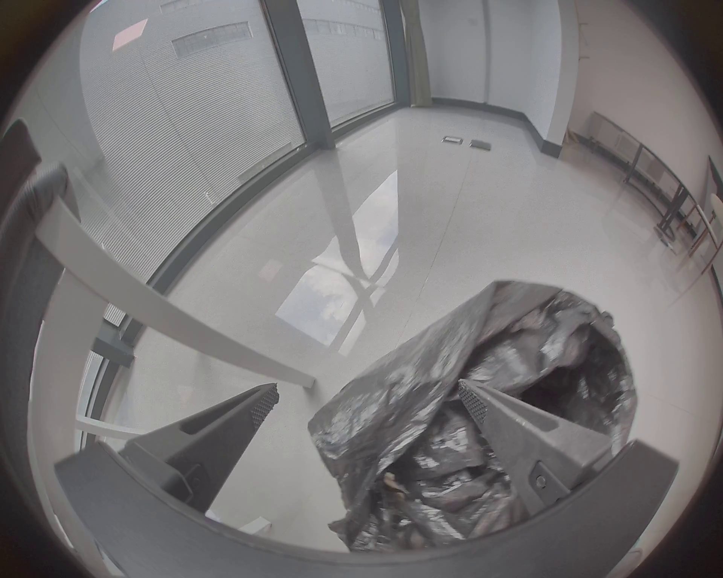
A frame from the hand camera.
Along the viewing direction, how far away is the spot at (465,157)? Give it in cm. 76.6 cm
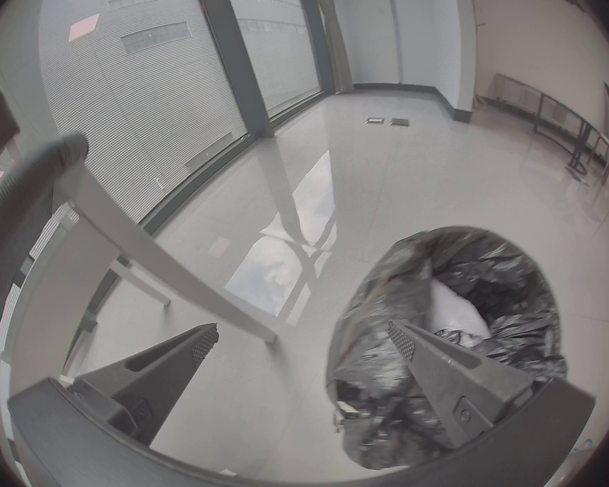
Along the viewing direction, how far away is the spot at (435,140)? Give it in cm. 77.7 cm
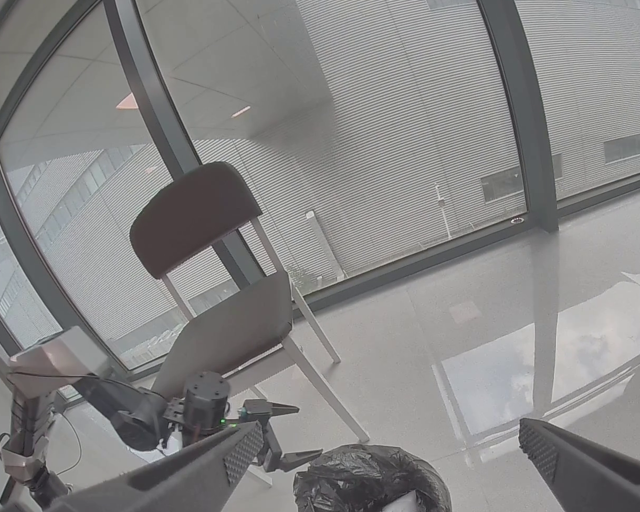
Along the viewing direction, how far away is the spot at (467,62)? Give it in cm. 94.8 cm
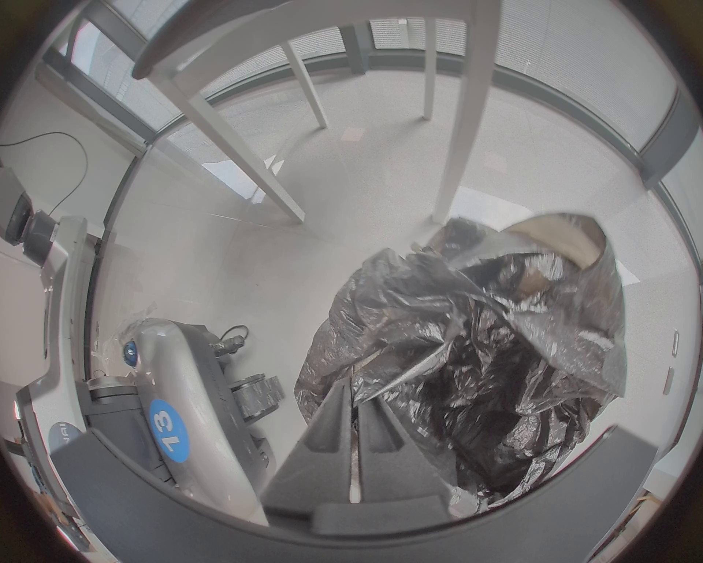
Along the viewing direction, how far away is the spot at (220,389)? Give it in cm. 23.2 cm
